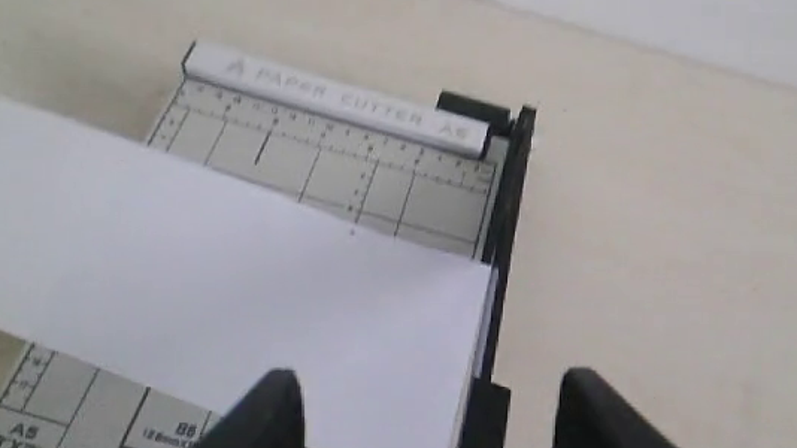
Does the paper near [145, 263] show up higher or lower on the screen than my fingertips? higher
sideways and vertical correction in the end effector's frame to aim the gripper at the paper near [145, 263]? 5.1 in left, then 2.5 in down
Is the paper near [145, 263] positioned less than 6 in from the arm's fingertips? no
